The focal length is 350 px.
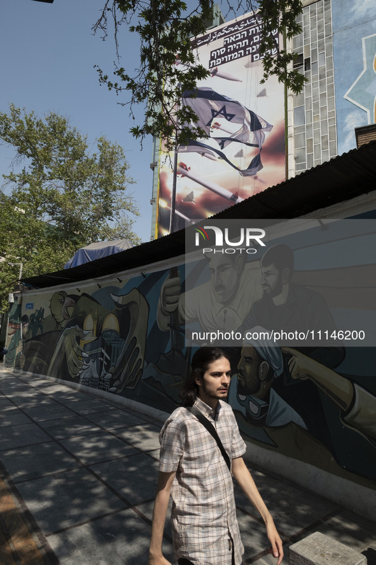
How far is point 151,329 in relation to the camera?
8680 millimetres

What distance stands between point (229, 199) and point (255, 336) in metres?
21.2

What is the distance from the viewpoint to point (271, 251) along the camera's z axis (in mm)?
5719

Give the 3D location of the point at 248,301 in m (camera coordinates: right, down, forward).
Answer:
(1.05, 0.33, 6.05)

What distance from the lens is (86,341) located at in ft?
38.0

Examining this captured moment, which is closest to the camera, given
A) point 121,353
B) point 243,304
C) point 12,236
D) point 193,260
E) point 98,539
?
point 98,539

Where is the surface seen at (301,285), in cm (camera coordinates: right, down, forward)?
(168, 4, 516)

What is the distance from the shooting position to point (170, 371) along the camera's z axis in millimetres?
7891

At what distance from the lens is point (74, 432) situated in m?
6.93

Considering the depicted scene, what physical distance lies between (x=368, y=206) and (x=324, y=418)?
110 inches

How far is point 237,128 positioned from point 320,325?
81.7 ft

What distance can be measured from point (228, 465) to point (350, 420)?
9.28 feet

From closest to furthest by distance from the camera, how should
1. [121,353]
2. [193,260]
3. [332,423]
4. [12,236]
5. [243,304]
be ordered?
1. [332,423]
2. [243,304]
3. [193,260]
4. [121,353]
5. [12,236]

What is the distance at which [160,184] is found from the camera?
93.9ft

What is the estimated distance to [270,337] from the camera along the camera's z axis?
5.50 meters

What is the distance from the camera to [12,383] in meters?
12.8

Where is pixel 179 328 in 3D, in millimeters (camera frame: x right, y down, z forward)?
(-182, 1024, 7684)

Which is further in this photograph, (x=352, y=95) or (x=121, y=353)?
(x=352, y=95)

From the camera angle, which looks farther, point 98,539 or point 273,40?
point 273,40

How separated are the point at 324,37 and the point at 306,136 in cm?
709

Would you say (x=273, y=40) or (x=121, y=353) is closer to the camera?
(x=273, y=40)

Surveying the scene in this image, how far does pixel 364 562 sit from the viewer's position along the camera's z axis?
2.29m

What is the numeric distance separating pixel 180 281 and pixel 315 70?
23.8m
